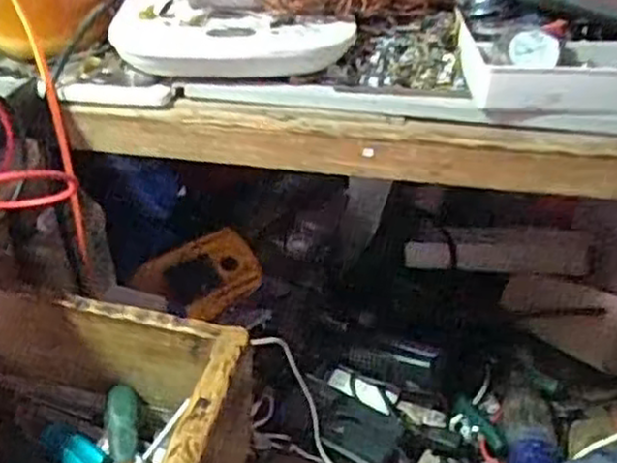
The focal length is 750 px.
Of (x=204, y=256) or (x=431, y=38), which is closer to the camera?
(x=431, y=38)

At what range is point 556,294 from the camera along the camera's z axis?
791mm

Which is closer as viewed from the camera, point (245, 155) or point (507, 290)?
point (245, 155)

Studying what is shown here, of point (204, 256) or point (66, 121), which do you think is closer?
point (66, 121)

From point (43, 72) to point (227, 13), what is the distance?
0.14 metres

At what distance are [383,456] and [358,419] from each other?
0.04 m

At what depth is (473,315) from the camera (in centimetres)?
81.0

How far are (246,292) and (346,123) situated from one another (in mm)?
401

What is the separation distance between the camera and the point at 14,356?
1.681 feet

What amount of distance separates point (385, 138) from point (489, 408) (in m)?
0.41

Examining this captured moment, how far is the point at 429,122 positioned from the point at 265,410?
0.38 meters

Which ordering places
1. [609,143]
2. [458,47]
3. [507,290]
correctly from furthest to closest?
[507,290] > [458,47] > [609,143]

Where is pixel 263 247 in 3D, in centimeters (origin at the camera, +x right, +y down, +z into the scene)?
(-5.7, 2.0, 92.7)

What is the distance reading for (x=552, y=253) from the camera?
32.16 inches

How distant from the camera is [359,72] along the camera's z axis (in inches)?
20.04

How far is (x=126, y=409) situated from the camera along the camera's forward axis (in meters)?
0.47

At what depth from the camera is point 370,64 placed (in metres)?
0.51

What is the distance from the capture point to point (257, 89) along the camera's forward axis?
1.634ft

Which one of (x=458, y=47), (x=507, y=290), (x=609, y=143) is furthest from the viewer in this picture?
(x=507, y=290)

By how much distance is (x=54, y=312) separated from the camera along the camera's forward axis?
0.48m

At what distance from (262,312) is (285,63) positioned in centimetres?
40.4

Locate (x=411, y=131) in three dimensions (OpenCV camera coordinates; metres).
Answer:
(0.062, -0.062, 0.479)

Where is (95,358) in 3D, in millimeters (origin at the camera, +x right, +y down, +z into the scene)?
(-147, 88, 499)
